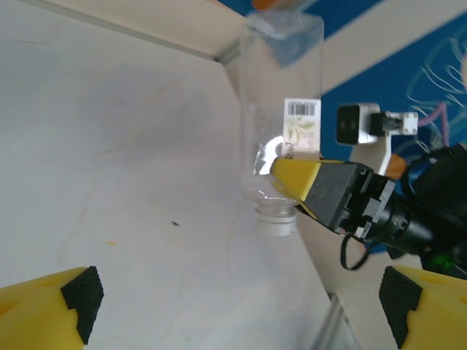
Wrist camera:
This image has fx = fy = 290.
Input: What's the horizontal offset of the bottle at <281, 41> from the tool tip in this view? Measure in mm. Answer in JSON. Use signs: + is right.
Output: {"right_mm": 37}
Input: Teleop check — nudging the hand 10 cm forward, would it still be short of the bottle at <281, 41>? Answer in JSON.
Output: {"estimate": true}
